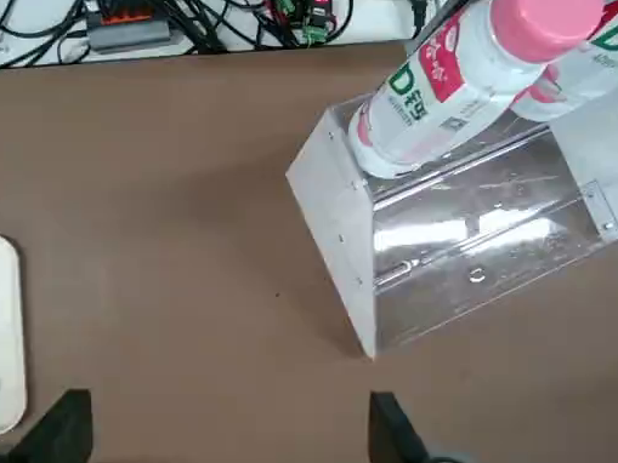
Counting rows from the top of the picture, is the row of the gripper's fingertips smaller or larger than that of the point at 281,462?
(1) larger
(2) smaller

2

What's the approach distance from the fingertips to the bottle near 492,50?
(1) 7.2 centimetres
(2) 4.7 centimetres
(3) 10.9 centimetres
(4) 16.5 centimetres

1

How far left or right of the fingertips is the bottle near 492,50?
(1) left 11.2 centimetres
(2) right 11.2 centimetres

2

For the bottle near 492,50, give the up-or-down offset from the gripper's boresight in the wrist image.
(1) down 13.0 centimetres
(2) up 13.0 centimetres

2

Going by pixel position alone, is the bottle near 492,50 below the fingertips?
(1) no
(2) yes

1

